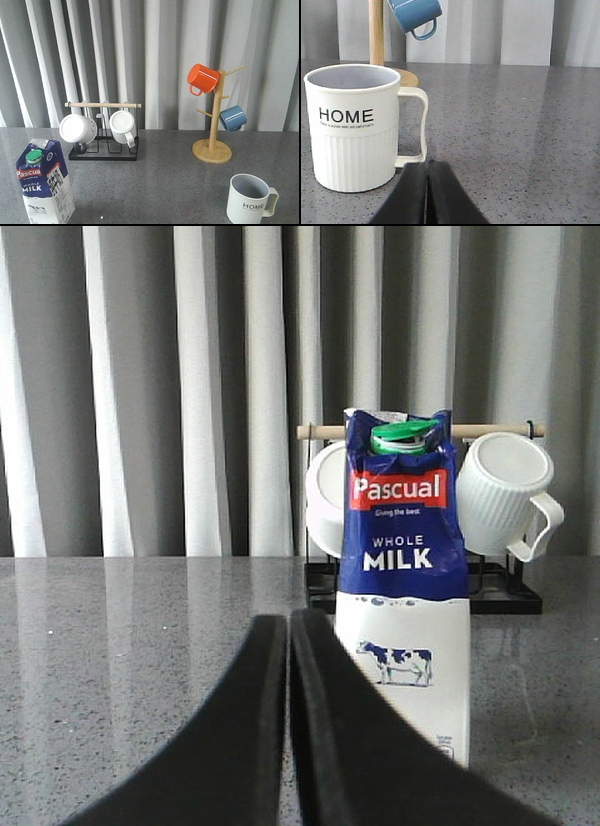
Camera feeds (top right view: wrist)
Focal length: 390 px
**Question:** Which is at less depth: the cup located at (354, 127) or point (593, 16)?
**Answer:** Going with the cup located at (354, 127).

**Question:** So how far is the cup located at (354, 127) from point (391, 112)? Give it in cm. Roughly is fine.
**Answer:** It's about 3 centimetres.

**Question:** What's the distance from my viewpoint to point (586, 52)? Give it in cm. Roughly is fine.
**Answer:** It's roughly 73 centimetres from the lens.

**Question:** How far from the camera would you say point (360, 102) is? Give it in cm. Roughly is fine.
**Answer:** 29 centimetres.

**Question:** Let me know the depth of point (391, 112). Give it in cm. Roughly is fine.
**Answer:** The depth is 32 centimetres.

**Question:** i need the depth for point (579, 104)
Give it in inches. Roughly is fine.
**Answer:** Roughly 21 inches from the viewpoint.

